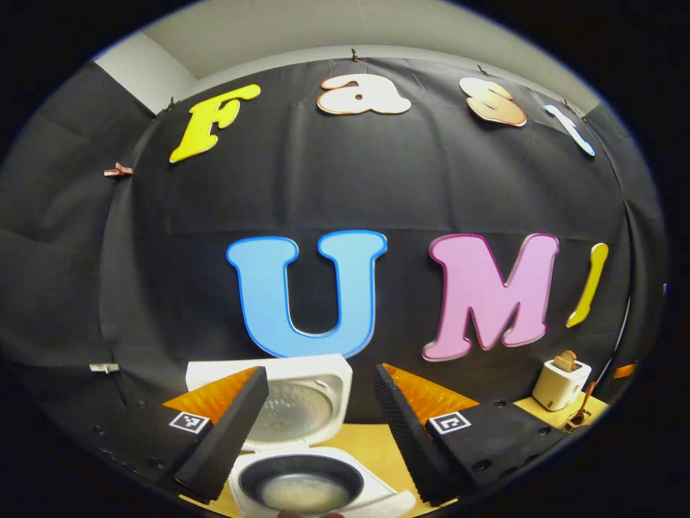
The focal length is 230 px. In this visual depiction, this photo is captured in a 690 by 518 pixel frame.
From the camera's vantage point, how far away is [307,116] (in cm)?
46.2

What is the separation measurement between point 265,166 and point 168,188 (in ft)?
1.018

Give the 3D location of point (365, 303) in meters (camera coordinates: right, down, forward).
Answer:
(0.042, 0.100, 0.452)

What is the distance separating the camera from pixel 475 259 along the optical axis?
1.404 feet

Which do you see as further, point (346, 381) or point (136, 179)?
point (136, 179)

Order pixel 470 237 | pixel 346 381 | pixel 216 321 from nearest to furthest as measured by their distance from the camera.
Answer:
pixel 346 381 < pixel 470 237 < pixel 216 321

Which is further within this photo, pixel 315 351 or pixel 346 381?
pixel 315 351

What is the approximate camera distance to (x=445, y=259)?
43.4cm

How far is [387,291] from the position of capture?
449 millimetres

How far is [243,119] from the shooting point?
47.5 cm

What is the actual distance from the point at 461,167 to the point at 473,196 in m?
0.080

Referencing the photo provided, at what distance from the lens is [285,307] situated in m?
0.460

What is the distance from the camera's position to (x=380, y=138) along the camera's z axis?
1.464ft

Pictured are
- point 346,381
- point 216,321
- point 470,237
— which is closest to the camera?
point 346,381

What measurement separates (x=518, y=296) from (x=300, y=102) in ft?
2.503

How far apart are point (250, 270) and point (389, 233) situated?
11.86 inches

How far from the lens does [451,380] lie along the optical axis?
0.460 m

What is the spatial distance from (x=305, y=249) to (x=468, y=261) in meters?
0.339

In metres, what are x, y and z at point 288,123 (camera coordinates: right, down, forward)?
(-0.128, -0.380, 0.463)

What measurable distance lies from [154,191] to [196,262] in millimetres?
314

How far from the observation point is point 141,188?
482 millimetres

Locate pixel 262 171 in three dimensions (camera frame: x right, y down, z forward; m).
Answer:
(-0.180, -0.226, 0.462)
